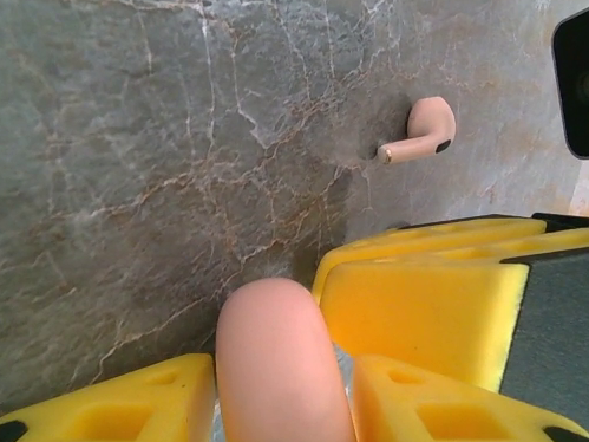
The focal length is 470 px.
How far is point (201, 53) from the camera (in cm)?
8.0
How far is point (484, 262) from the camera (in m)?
0.086
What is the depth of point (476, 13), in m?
0.171
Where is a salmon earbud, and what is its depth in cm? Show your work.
Pixel: (424, 131)
Edge pixels: (406, 124), (440, 152)
Apparent span = √((440 − 406)² + (152 − 124)²) = 44 px
Physical span ≈ 1.4 cm
Depth = focal length × physical span / apparent span = 470 × 1.4 / 44 = 15.0 cm
